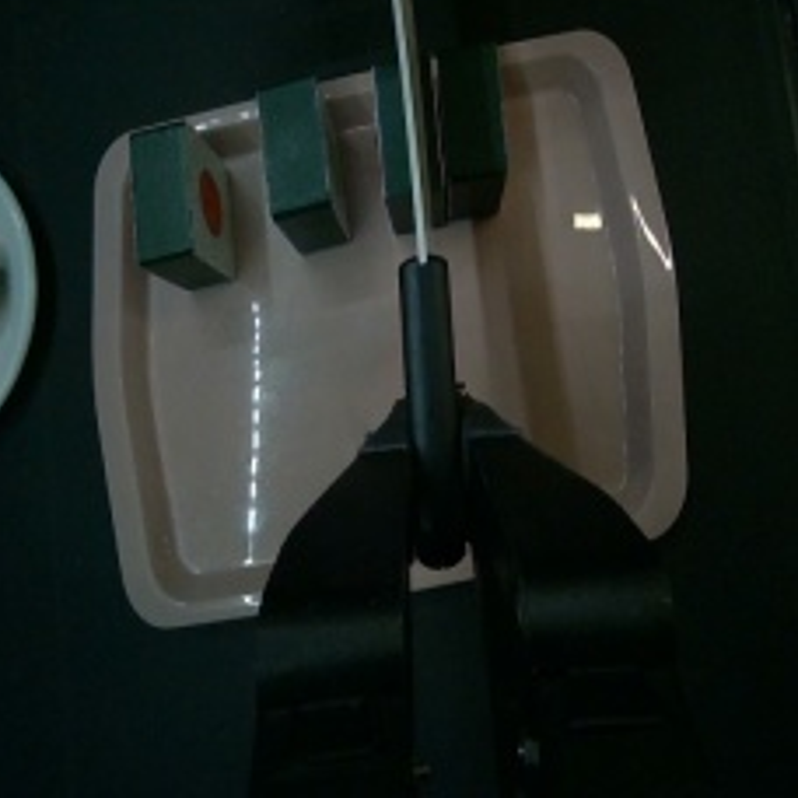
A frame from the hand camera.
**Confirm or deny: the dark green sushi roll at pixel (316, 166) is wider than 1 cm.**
yes

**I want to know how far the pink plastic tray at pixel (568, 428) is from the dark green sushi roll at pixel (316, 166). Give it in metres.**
0.117 m

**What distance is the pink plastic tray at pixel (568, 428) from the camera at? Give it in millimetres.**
208 mm

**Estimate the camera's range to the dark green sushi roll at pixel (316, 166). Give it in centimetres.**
18.6 cm

